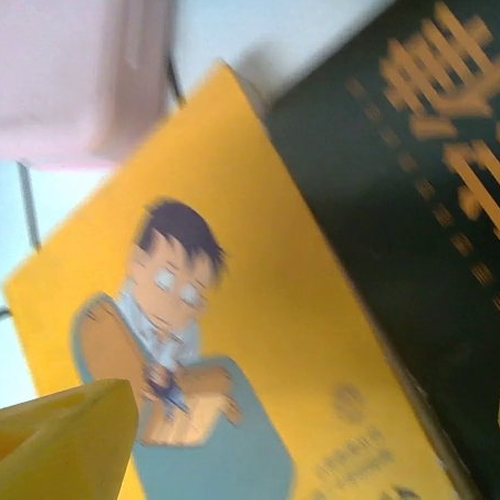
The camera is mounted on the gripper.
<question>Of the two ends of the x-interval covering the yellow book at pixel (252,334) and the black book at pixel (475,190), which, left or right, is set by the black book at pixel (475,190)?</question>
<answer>right</answer>
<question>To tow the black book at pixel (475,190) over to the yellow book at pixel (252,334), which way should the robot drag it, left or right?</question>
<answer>left</answer>
